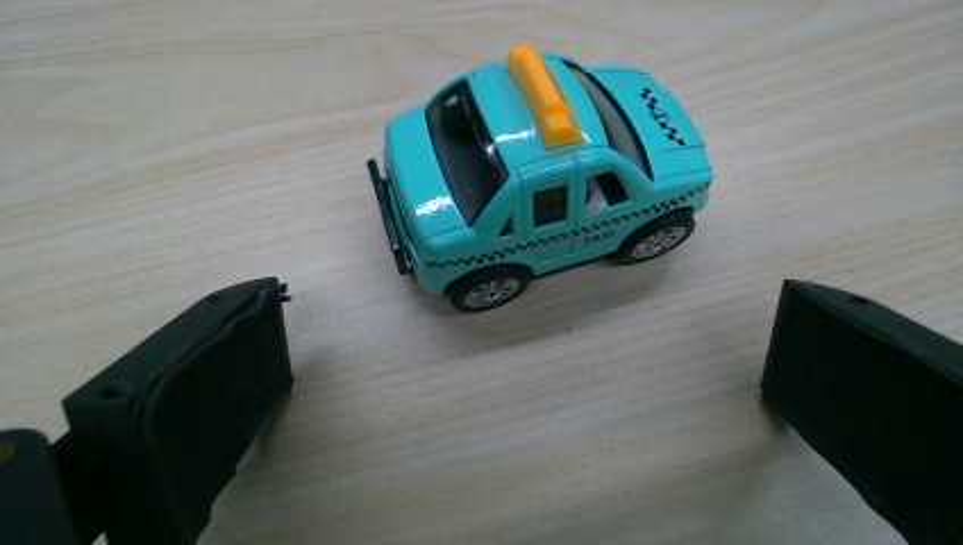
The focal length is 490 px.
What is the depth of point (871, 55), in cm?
13.7
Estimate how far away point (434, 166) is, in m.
0.09
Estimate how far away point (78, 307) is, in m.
0.11
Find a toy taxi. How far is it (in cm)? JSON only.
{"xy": [546, 185], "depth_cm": 8.2}
